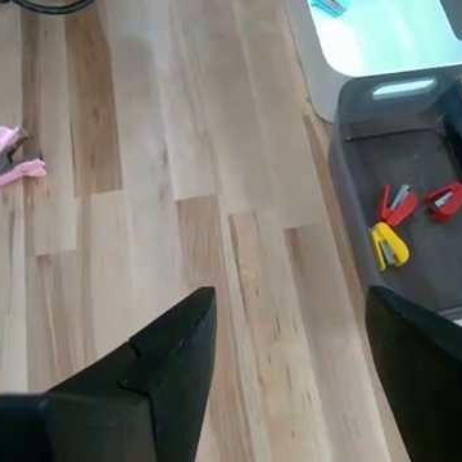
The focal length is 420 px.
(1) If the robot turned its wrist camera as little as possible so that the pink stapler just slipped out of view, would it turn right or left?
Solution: right
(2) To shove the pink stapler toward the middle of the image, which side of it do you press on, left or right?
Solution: left
